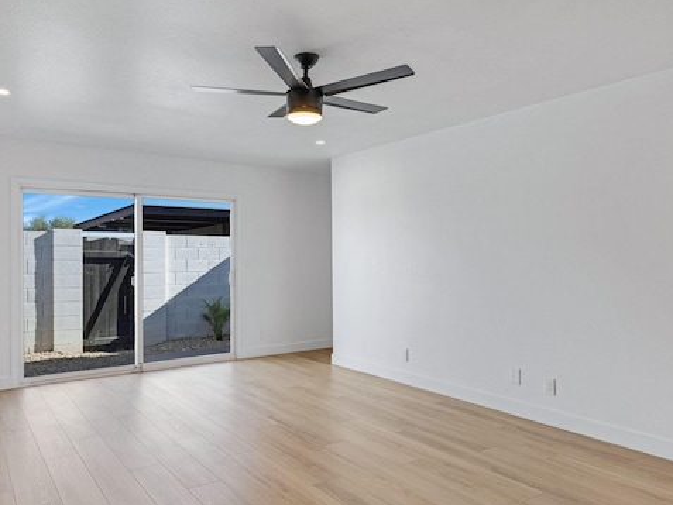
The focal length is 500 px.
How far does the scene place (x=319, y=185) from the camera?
7068 millimetres

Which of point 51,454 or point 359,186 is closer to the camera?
point 51,454

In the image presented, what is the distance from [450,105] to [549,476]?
2.69 meters

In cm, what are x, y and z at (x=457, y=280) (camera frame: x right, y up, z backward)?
(109, -25, -460)

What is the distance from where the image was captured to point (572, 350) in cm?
377

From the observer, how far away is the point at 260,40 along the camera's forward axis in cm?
275

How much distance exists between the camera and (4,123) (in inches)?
167

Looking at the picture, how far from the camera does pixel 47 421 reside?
3.72 meters

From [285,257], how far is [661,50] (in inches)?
182

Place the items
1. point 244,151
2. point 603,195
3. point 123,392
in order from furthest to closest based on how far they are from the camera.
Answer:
point 244,151 > point 123,392 > point 603,195

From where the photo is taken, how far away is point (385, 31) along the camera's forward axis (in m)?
2.73

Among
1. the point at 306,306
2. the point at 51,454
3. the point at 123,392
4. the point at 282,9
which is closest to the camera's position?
the point at 282,9

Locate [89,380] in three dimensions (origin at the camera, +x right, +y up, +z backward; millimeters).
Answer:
(-2595, -1341, -5073)

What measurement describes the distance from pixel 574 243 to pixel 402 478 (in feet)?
7.00

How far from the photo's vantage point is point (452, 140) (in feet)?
15.3

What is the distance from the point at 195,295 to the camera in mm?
6119

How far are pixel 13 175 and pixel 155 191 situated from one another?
4.64 feet

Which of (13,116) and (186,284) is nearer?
(13,116)

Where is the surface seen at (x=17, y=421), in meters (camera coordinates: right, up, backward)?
(-2.48, -1.31, -3.71)

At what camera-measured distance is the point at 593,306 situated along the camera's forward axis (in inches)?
144

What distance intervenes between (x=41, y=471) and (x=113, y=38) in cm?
251

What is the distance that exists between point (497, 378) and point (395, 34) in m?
2.87

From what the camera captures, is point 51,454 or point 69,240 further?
point 69,240
